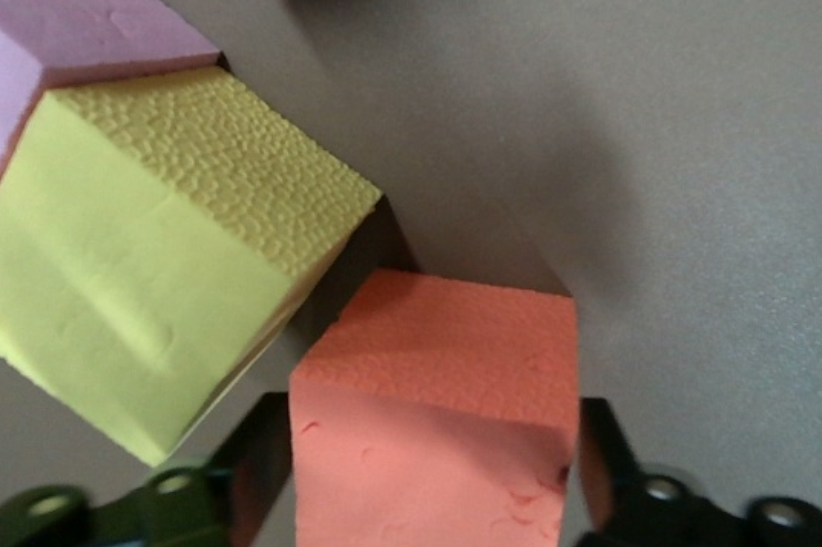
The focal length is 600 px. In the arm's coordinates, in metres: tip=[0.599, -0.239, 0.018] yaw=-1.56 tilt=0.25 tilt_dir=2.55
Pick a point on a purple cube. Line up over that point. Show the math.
Purple cube: pixel (54, 23)
Where the gripper would land: (435, 436)
Error right in the picture ≈ -0.071 m
Error up in the picture ≈ 0.110 m
Picture right, in the arm's axes = (cos(yaw), sin(yaw)) = (cos(-1.56), sin(-1.56)) = (0.011, -1.000)
Picture up, in the arm's axes = (-sin(yaw), cos(yaw)) = (1.000, 0.011)
Move = error right × picture right + error up × picture up = -0.071 × (0.011, -1.000) + 0.110 × (1.000, 0.011) = (0.109, 0.072) m
New position = tip + move = (0.599, -0.239) + (0.109, 0.072) = (0.708, -0.167) m
Length of the move = √(0.109² + 0.072²) = 0.131 m
Lined up before moving (within 0.02 m)? 0.131 ≥ 0.02, so no
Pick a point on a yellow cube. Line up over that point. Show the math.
Yellow cube: pixel (146, 253)
Where the gripper would land: (435, 436)
Error right in the picture ≈ -0.048 m
Error up in the picture ≈ 0.066 m
Picture right, in the arm's axes = (cos(yaw), sin(yaw)) = (cos(-1.56), sin(-1.56)) = (0.011, -1.000)
Picture up, in the arm's axes = (-sin(yaw), cos(yaw)) = (1.000, 0.011)
Move = error right × picture right + error up × picture up = -0.048 × (0.011, -1.000) + 0.066 × (1.000, 0.011) = (0.065, 0.049) m
New position = tip + move = (0.599, -0.239) + (0.065, 0.049) = (0.664, -0.190) m
Length of the move = √(0.065² + 0.049²) = 0.081 m
Lined up before moving (within 0.02 m)? 0.081 ≥ 0.02, so no
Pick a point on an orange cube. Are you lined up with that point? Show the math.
Orange cube: pixel (437, 437)
Where the gripper would land: (435, 436)
Error right in the picture ≈ 0.009 m
Error up in the picture ≈ 0.027 m
Picture right, in the arm's axes = (cos(yaw), sin(yaw)) = (cos(-1.56), sin(-1.56)) = (0.011, -1.000)
Picture up, in the arm's axes = (-sin(yaw), cos(yaw)) = (1.000, 0.011)
Move = error right × picture right + error up × picture up = 0.009 × (0.011, -1.000) + 0.027 × (1.000, 0.011) = (0.027, -0.009) m
New position = tip + move = (0.599, -0.239) + (0.027, -0.009) = (0.626, -0.248) m
Length of the move = √(0.027² + (-0.009)²) = 0.028 m
Lined up (within 0.02 m)? 0.028 ≥ 0.02, so no
